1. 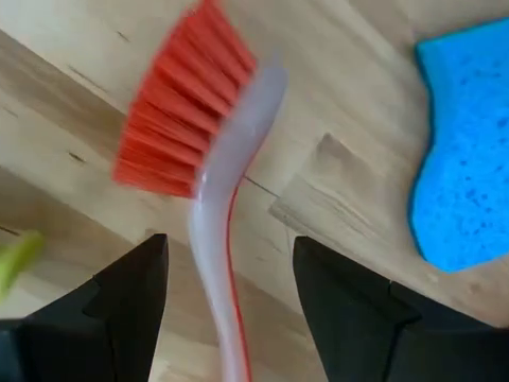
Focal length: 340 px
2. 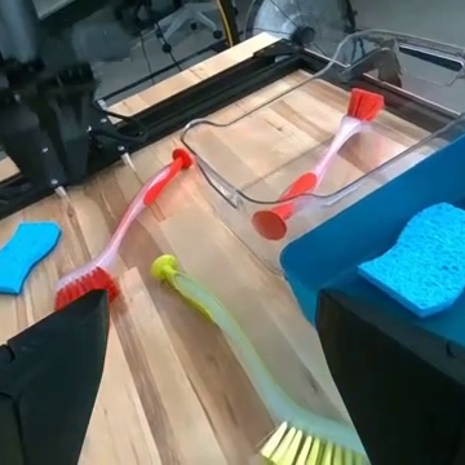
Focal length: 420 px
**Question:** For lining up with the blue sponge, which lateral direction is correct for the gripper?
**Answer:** Right.

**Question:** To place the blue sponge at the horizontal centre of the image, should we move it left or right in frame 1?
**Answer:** Left.

